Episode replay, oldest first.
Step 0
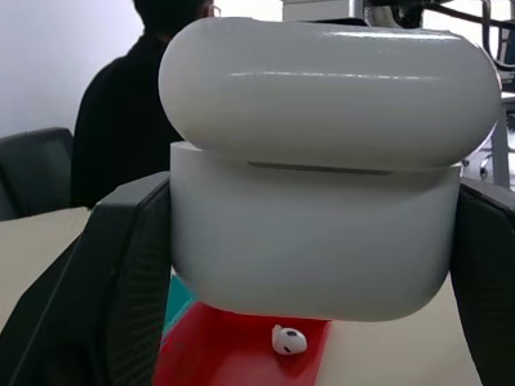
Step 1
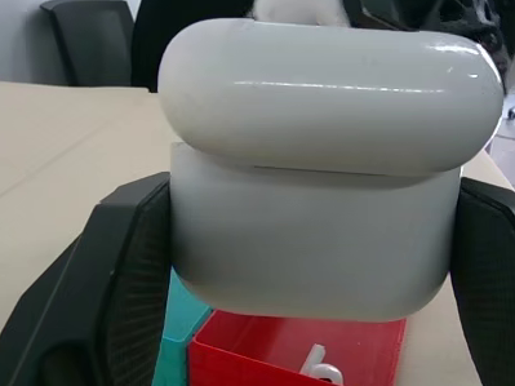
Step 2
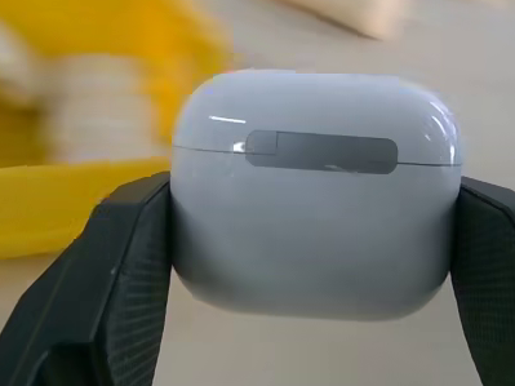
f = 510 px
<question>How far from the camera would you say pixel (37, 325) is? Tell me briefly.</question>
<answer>Around 6.2 centimetres.</answer>
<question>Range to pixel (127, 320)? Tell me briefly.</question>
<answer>About 6.8 centimetres from the camera.</answer>
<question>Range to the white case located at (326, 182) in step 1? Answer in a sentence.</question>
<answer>The white case located at (326, 182) in step 1 sits about 8.4 centimetres away.</answer>
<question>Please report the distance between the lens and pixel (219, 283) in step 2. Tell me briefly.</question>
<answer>About 9.0 centimetres.</answer>
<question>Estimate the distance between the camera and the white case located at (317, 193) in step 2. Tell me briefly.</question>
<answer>8.6 centimetres.</answer>
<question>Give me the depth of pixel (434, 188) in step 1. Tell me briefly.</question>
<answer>8.4 centimetres or so.</answer>
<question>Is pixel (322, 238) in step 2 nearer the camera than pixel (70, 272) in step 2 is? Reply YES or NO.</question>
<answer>NO.</answer>
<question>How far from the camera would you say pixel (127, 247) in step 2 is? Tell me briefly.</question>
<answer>Estimated at 7.1 centimetres.</answer>
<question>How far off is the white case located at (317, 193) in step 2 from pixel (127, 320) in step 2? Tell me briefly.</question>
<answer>approx 3.6 centimetres</answer>
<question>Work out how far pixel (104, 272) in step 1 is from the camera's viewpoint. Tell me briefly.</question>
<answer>About 6.8 centimetres from the camera.</answer>
